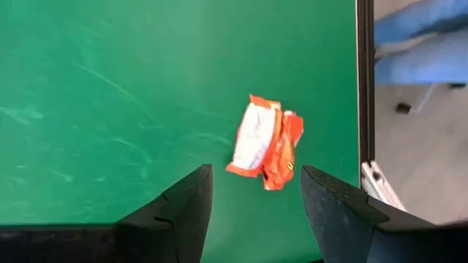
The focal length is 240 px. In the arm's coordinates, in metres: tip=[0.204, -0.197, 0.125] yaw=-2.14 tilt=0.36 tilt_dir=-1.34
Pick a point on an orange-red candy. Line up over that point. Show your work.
Orange-red candy: pixel (265, 152)
Going straight down, the gripper lands at: (214, 142)
Gap right in the picture ≈ 0.044 m
Gap up in the picture ≈ -0.009 m
Picture right, in the arm's axes = (cos(yaw), sin(yaw)) = (cos(-2.14), sin(-2.14)) = (-0.539, -0.842)
Picture up, in the arm's axes = (-sin(yaw), cos(yaw)) = (0.842, -0.539)
Move = gap right × picture right + gap up × picture up = 0.044 × (-0.539, -0.842) + (-0.009) × (0.842, -0.539) = (-0.031, -0.032) m
Target = tip + move = (0.204, -0.197) + (-0.031, -0.032) = (0.173, -0.229) m
Distance to move = √((-0.031)² + (-0.032)²) = 0.045 m
Lined up already (within 0.02 m)? 0.045 ≥ 0.02, so no
